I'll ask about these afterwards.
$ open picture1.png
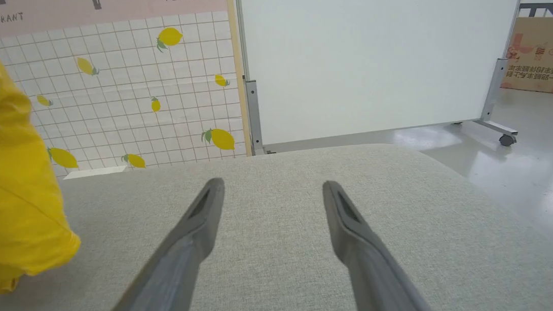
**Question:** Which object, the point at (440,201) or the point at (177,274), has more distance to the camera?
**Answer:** The point at (440,201).

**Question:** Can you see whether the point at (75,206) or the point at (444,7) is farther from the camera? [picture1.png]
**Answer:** The point at (444,7).

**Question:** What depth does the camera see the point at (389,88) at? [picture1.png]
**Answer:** 110.8 cm.

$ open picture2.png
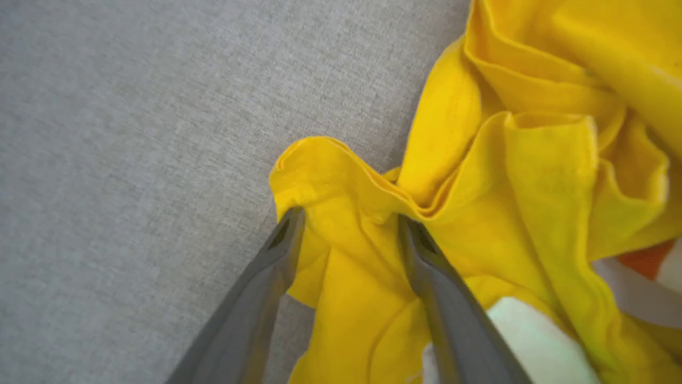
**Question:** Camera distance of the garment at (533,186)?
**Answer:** 7.4 cm.

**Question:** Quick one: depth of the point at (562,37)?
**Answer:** 7.9 cm.

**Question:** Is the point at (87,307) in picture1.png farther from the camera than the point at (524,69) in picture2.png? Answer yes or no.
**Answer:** Yes.

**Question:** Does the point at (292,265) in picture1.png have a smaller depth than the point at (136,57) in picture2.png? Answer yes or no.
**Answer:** No.

